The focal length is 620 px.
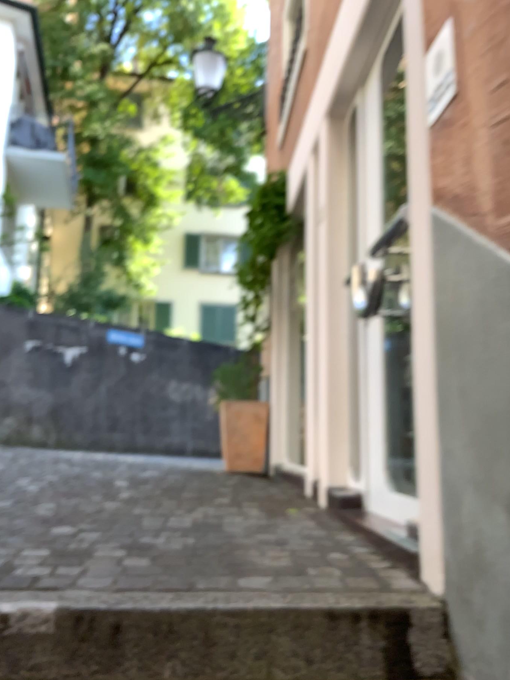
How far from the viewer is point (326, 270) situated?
127 inches

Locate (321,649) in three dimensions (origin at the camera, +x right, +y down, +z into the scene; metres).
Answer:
(0.15, 0.71, 1.42)

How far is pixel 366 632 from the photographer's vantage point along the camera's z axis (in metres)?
1.44

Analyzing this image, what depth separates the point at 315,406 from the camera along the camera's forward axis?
3.19 m

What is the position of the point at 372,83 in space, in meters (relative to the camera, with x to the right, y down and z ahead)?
(0.51, -1.12, 2.68)

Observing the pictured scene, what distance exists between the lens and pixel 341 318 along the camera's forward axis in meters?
3.04

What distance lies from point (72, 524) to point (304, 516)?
92cm

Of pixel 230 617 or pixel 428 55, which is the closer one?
pixel 230 617

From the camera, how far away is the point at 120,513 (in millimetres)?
2542

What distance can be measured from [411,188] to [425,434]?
71cm

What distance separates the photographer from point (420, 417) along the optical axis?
65.6 inches

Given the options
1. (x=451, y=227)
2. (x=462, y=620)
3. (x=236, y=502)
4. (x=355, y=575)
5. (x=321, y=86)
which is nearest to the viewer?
(x=462, y=620)

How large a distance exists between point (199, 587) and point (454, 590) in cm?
61

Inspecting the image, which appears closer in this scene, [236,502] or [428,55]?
[428,55]

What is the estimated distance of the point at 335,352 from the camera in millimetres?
3075

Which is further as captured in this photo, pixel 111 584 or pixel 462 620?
pixel 111 584

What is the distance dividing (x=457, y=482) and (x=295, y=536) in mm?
864

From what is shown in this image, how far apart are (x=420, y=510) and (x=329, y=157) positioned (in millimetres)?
2187

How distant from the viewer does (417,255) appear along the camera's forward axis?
1731mm

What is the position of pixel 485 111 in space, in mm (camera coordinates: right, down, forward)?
(503, -499, 1344)

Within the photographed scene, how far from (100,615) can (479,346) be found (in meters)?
1.03

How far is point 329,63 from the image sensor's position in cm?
308

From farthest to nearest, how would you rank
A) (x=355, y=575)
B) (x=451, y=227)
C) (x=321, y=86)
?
1. (x=321, y=86)
2. (x=355, y=575)
3. (x=451, y=227)
